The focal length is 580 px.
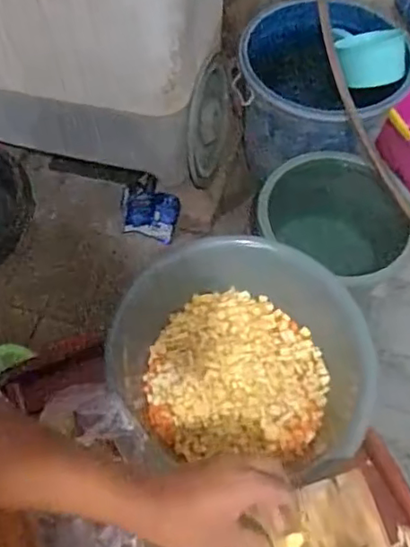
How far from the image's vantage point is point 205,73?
1387 mm

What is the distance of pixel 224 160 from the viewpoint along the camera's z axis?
1.52 m

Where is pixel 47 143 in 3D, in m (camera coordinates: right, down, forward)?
(-0.444, -0.367, 1.569)

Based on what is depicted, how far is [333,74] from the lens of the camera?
1462 mm

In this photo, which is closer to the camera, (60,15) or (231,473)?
(231,473)

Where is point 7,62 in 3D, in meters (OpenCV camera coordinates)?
(-0.456, -0.487, 1.257)

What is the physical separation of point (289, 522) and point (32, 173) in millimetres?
1282

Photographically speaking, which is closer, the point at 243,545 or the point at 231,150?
the point at 243,545

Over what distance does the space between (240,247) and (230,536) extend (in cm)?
36.6

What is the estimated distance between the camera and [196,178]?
1.55 metres

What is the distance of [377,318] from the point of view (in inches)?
58.56

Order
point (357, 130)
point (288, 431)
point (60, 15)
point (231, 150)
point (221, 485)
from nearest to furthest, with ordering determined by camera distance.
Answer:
point (221, 485) < point (288, 431) < point (60, 15) < point (357, 130) < point (231, 150)

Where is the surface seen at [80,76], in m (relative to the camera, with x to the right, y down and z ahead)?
(-0.286, -0.451, 1.263)

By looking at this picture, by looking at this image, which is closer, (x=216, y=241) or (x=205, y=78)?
(x=216, y=241)

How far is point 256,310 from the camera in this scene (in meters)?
0.82

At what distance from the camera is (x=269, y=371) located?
0.78 meters

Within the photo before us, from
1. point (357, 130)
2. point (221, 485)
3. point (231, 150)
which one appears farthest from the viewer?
point (231, 150)

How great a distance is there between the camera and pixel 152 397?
0.78 meters

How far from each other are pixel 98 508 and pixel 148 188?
1171mm

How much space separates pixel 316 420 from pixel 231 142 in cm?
89.3

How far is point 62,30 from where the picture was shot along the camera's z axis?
1.17m

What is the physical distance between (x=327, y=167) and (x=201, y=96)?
359 millimetres

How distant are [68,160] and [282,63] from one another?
0.65m
